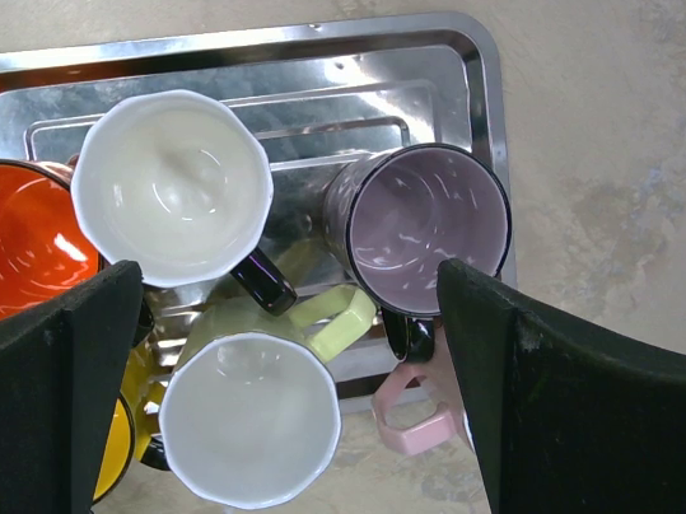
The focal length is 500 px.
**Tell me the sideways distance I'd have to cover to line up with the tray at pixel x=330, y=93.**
Right by 2.6 cm

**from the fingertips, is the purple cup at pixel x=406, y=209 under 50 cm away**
Yes

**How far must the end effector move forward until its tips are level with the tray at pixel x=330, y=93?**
18.8 cm

